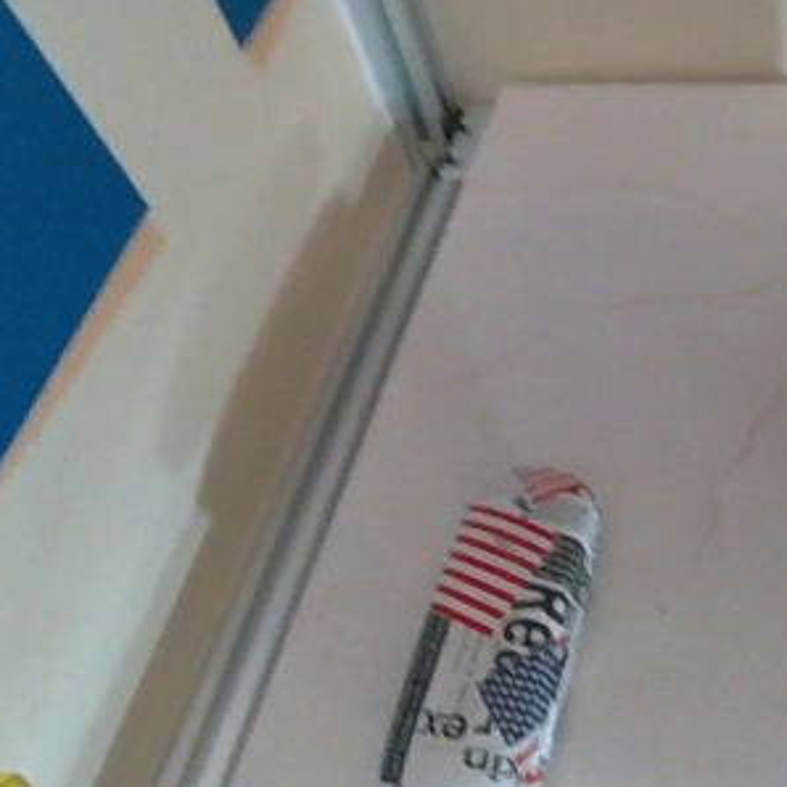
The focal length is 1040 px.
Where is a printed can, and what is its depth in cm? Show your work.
Location: (497, 658)
Endpoints: (421, 633), (569, 675)
Apparent span = sqrt((569 - 421)**2 + (675 - 633)**2) = 154 px
Actual span ~ 6.2 cm
Depth = focal length * actual span / apparent span = 1040 * 6.2 / 154 = 41.9 cm
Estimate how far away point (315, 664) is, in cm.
45.7
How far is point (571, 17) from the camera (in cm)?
61.8
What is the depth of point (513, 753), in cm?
38.6
